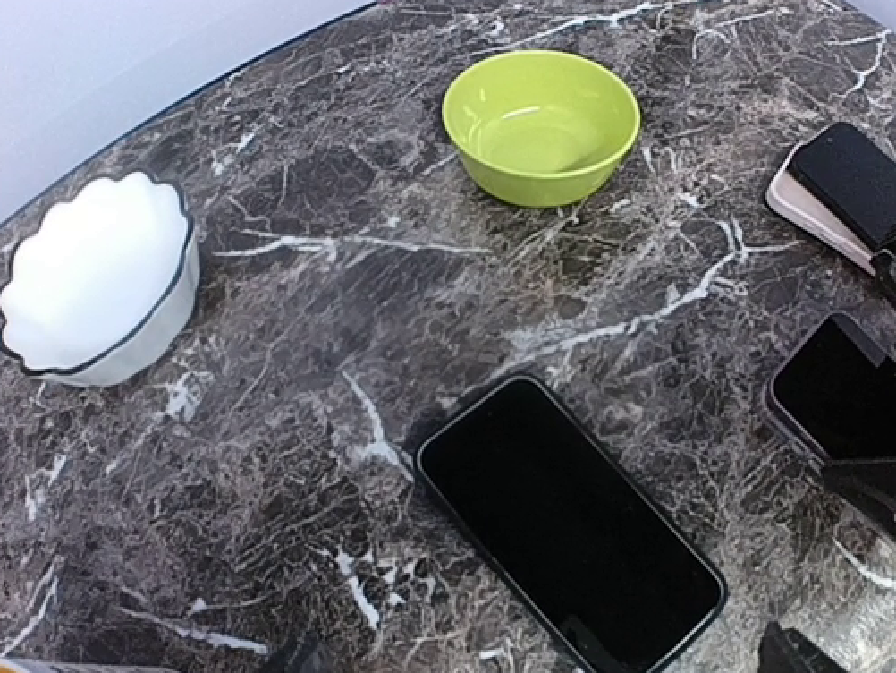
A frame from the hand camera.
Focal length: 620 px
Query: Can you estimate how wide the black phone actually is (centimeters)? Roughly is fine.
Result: 7
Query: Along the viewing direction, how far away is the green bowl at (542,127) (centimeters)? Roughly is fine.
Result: 37
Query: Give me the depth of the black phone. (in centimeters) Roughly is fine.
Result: 27
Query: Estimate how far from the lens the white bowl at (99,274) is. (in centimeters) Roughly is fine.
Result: 32
